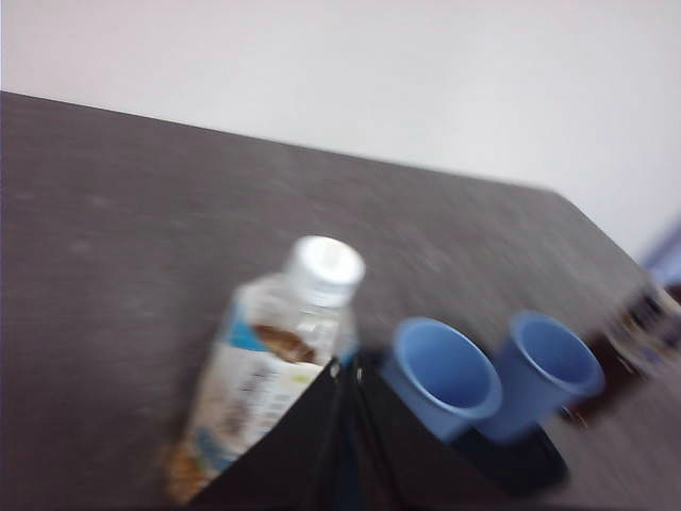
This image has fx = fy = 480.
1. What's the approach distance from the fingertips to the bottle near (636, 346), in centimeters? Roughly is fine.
28
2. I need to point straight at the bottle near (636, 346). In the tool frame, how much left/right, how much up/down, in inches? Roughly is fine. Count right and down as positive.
[10, 6]
